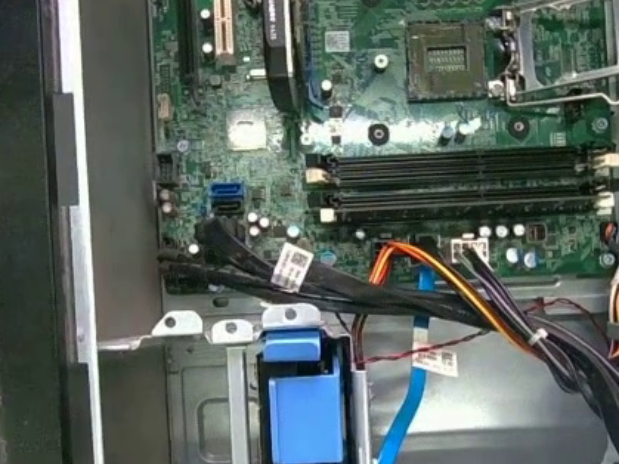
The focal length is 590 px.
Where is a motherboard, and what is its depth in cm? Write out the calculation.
Pixel: (339, 117)
Endpoints: (155, 117), (610, 117)
Apparent size = 610 - 155 = 455 px
True size ≈ 24.4 cm
Distance = focal length * true size / apparent size = 590 * 24.4 / 455 = 31.6 cm
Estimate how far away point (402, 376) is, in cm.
33.4
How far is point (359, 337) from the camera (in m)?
0.262
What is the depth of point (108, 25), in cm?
23.2
